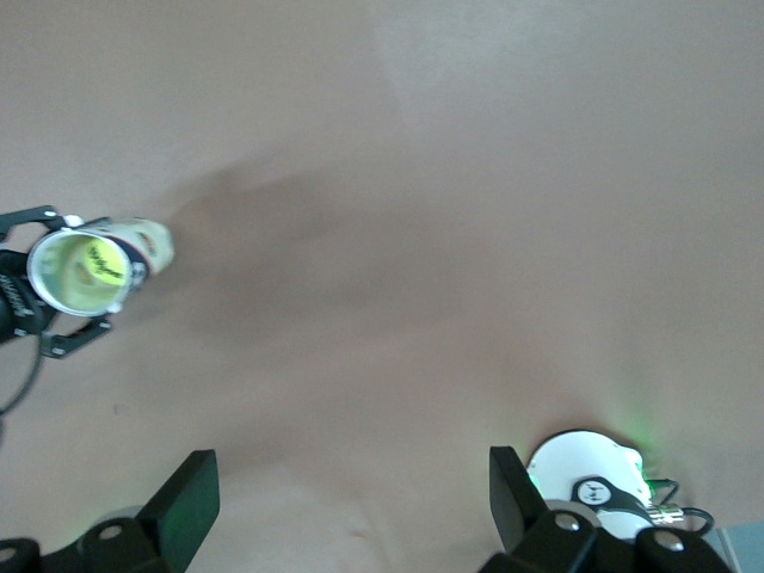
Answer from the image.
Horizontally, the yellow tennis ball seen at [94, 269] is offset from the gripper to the left.
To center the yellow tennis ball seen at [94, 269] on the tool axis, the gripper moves 24.5 centimeters left and 4.8 centimeters up.
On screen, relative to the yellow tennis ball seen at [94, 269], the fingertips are lower.
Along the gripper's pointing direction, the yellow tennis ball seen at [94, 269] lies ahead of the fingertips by 25.4 centimeters.
